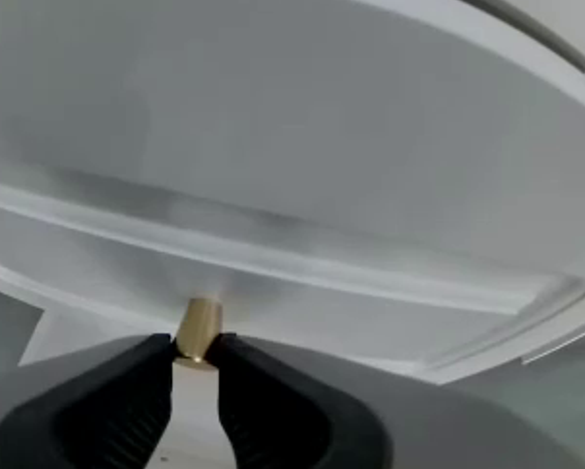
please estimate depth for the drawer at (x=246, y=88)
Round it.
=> 6 cm.
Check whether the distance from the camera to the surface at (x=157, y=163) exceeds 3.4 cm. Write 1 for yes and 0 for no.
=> 1
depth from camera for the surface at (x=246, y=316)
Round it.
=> 12 cm.
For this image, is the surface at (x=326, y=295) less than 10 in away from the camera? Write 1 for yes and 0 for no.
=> 1
